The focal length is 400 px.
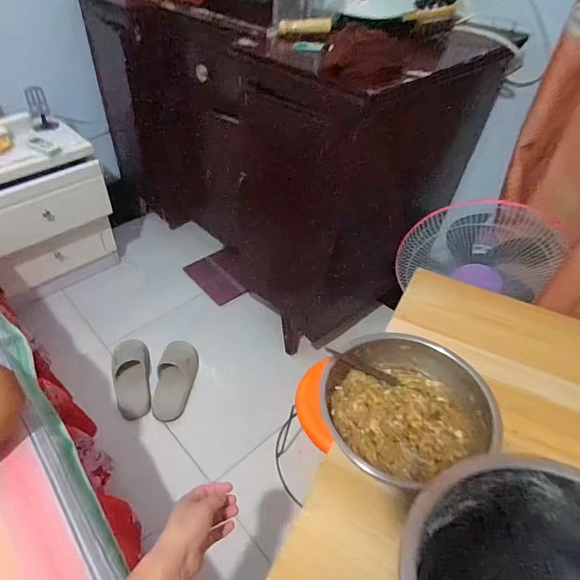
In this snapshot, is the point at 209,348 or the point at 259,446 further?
the point at 209,348

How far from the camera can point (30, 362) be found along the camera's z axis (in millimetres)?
742

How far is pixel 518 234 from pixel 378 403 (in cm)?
78.7

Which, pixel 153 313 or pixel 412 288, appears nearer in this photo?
pixel 412 288

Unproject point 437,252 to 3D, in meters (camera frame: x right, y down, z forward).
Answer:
(0.412, -0.097, 1.214)

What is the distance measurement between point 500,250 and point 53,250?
1.400m

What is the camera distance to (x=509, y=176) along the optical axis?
1.138 metres

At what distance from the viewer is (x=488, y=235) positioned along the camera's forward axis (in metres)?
1.180

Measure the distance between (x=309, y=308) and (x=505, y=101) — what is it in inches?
30.61

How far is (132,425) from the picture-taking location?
1086 mm

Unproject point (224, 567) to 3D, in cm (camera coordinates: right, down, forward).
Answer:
(-15.2, 64.3, 86.7)

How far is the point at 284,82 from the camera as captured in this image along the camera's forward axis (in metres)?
1.069

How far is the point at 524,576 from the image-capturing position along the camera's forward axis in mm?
458

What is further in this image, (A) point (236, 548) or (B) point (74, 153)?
(B) point (74, 153)

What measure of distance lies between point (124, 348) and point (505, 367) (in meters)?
1.055

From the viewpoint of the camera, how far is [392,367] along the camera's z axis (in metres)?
0.643

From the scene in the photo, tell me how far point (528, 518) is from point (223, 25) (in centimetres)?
124.7

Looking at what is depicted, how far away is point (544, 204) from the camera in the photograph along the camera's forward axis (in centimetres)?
108.3

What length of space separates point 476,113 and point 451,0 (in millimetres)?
363

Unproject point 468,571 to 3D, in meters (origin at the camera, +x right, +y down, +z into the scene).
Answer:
(0.205, 0.328, 0.466)

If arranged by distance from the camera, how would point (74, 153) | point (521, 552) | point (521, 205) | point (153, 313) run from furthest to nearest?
point (153, 313) > point (74, 153) > point (521, 205) > point (521, 552)

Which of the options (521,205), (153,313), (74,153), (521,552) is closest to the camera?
(521,552)

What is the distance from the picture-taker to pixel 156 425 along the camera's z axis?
3.628ft
